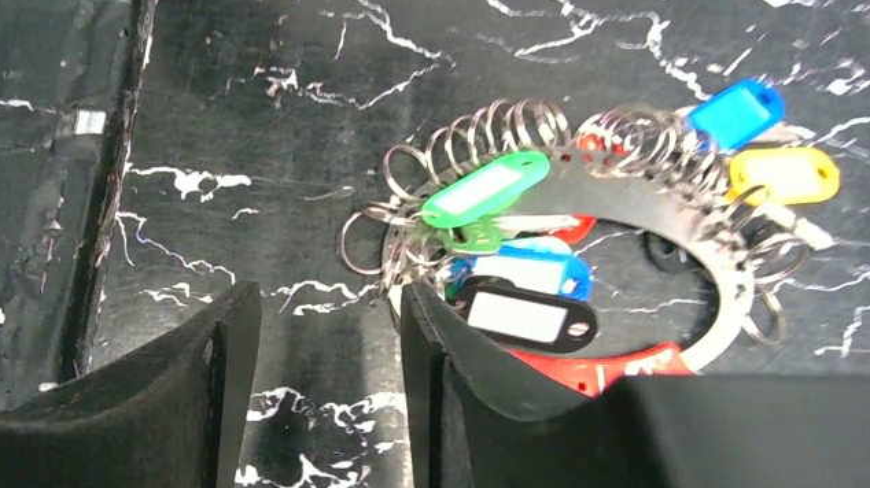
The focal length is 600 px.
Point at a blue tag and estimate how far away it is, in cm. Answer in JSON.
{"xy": [743, 110], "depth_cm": 23.3}
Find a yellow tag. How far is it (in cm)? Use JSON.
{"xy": [799, 172], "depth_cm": 23.0}
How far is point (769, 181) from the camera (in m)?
0.23
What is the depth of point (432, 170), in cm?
21.7
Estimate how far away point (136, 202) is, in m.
0.21
